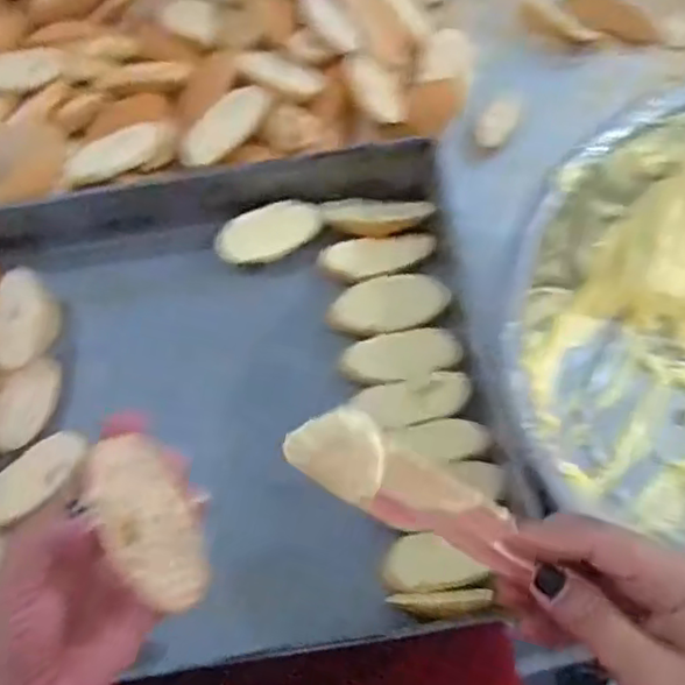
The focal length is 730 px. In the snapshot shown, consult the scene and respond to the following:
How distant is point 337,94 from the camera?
665 mm

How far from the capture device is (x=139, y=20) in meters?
0.690

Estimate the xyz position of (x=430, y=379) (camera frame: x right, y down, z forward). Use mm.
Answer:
(62, 31, 550)

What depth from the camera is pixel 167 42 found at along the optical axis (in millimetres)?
692

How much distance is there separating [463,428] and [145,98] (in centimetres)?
39.9

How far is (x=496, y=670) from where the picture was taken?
476 millimetres

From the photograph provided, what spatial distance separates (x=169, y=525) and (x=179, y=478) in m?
0.022

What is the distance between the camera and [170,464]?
311 mm

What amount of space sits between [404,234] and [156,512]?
0.370 m

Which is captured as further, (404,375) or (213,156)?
(213,156)

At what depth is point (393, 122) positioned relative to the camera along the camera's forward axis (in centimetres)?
67.0

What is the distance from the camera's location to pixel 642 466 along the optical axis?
21.78 inches

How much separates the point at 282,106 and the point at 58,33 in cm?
21.8

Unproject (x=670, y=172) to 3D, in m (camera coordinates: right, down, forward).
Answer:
(0.231, -0.115, 0.578)

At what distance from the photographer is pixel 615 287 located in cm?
60.5

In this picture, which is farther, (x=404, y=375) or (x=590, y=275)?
(x=590, y=275)

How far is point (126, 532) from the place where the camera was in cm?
29.3

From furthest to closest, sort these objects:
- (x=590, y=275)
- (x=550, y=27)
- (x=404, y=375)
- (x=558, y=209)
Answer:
1. (x=550, y=27)
2. (x=590, y=275)
3. (x=404, y=375)
4. (x=558, y=209)

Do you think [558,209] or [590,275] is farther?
[590,275]

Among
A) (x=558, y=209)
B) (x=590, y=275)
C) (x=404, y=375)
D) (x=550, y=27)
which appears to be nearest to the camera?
(x=558, y=209)

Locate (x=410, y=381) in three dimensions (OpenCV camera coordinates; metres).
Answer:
(0.047, 0.033, 0.547)

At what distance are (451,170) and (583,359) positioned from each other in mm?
197

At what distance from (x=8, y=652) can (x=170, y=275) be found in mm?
355
